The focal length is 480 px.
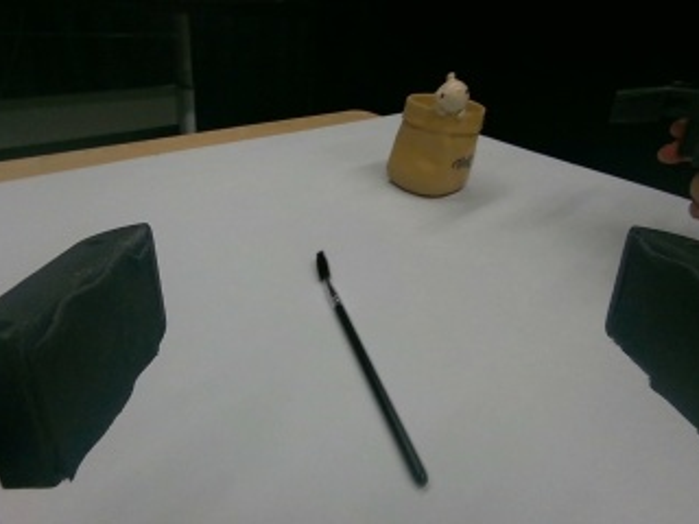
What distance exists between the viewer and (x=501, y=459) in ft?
0.670

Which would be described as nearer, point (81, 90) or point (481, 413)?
point (481, 413)

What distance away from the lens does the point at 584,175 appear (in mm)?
547

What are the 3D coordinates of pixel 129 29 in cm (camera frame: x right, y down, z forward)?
(-83.8, -88.8, 180.1)

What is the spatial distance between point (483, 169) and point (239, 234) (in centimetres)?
30.7

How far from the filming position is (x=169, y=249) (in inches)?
12.52

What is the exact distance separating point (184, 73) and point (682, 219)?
175.7 cm

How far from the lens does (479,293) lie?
31.4cm

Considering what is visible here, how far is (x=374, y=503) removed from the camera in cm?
18.2

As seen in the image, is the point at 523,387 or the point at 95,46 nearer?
the point at 523,387

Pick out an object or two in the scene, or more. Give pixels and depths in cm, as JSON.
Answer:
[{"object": "brush", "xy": [370, 367], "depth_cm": 23.8}]

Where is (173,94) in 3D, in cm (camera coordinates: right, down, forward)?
(-69.7, -66.3, 187.7)

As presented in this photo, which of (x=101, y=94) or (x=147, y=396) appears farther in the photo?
(x=101, y=94)

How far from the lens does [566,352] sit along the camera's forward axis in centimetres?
27.1

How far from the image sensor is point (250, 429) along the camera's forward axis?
0.205 meters

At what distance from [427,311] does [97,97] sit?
178.8 cm

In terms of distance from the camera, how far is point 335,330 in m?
0.266

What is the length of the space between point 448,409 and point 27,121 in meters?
1.787
